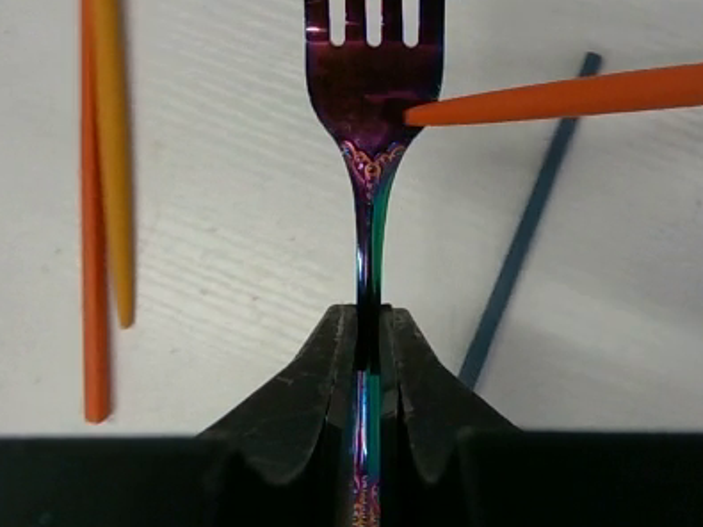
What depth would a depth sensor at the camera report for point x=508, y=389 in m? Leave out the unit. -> 0.203
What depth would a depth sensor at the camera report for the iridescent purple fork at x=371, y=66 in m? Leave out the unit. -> 0.130
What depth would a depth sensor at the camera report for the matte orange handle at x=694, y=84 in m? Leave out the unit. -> 0.164
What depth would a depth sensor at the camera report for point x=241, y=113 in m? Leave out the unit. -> 0.203
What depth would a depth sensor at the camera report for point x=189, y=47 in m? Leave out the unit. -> 0.202
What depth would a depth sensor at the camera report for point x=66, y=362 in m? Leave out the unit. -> 0.245
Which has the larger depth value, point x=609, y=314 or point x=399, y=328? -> point x=609, y=314
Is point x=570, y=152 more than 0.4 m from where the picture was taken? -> No.
